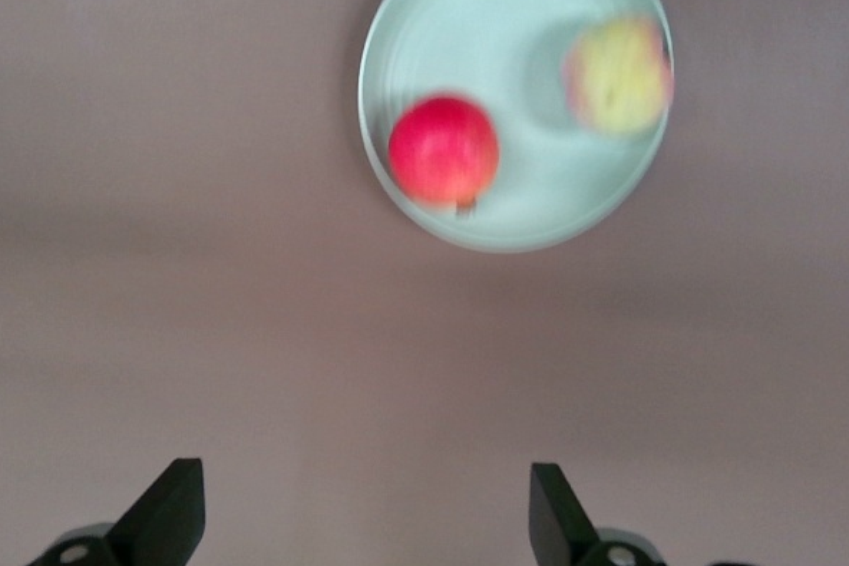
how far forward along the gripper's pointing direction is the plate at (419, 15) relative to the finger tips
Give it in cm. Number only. 25.4
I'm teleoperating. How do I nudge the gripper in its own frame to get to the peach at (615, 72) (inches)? right 5.9, up 6.6, forward 8.5
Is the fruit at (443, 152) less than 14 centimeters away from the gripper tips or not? nope
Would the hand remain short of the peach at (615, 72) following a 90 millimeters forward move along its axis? yep
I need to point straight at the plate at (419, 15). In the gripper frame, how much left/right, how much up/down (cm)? right 2.1, up 21.5
